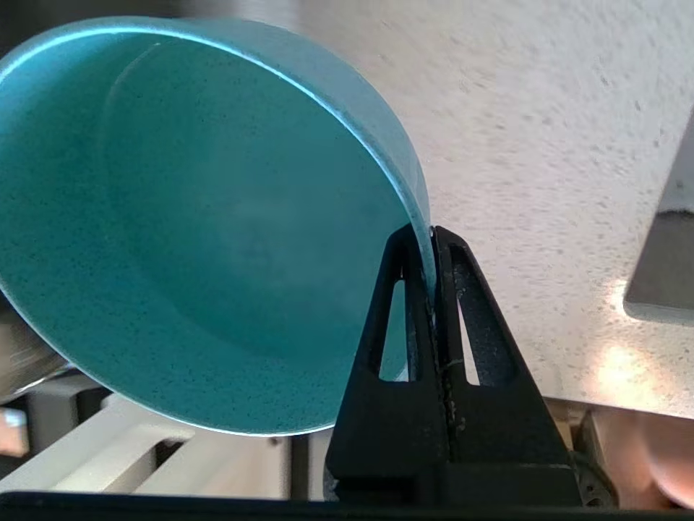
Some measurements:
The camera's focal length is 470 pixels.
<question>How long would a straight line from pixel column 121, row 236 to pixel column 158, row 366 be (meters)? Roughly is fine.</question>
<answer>Looks like 0.05 meters.</answer>
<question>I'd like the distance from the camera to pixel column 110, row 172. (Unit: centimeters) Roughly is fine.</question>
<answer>That's 16 centimeters.</answer>
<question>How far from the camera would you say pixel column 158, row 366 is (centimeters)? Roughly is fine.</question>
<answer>Estimated at 17 centimeters.</answer>
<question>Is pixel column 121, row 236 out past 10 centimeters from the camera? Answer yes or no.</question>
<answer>Yes.</answer>
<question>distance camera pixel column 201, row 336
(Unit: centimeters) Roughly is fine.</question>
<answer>Close to 18 centimeters.</answer>
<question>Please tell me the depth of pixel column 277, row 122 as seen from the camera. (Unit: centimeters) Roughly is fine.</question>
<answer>It's 15 centimeters away.</answer>
